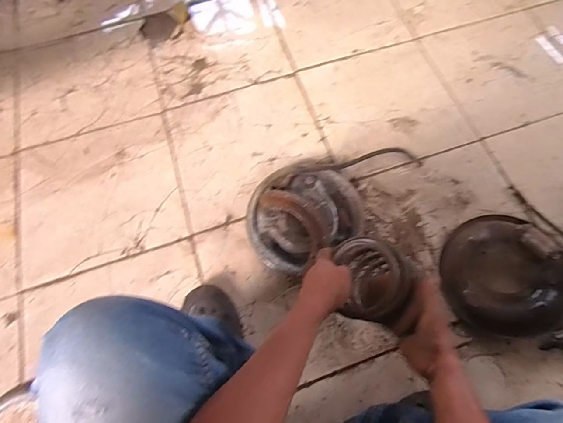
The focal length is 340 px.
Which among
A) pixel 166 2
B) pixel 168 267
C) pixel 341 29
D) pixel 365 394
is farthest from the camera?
pixel 166 2

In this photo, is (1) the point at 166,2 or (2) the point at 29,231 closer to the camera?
(2) the point at 29,231

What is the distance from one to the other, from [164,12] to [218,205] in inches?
28.88

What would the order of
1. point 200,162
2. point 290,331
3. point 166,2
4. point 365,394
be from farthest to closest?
point 166,2 > point 200,162 > point 365,394 > point 290,331

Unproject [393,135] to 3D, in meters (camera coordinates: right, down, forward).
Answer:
(0.308, -0.207, 0.920)

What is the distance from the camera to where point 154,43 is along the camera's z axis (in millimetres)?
1158

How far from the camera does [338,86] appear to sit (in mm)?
1013

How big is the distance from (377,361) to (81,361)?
22.92 inches

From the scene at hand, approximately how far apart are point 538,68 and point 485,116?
0.855ft

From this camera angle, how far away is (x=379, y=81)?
3.272 ft

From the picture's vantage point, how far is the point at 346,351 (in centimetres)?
73.1

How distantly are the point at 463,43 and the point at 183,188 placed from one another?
956mm

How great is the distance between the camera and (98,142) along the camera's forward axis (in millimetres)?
1005

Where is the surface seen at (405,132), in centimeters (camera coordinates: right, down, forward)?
(34.2, -21.6, 91.9)

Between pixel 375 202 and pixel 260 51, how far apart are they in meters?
0.614

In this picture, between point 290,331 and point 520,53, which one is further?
point 520,53

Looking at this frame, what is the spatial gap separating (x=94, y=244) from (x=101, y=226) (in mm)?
48

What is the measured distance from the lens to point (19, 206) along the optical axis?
3.040ft

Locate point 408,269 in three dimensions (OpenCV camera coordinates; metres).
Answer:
(0.199, 0.091, 0.521)

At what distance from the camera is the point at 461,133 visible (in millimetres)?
910

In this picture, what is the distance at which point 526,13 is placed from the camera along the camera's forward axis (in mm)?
1064

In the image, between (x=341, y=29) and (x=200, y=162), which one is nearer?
(x=200, y=162)

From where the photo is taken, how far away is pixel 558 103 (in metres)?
0.911
